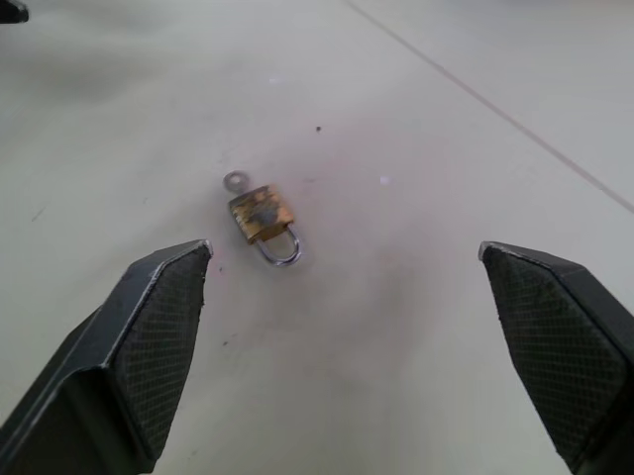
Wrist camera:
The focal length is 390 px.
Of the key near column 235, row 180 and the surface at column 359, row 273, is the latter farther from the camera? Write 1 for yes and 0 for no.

0

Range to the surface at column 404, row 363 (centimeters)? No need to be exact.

14 cm.

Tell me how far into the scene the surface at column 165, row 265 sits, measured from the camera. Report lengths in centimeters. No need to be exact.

8 cm.

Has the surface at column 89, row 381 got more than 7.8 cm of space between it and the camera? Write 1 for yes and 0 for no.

0

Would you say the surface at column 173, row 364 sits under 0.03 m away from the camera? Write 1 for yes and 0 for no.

0

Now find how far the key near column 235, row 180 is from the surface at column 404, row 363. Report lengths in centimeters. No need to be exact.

13 cm.

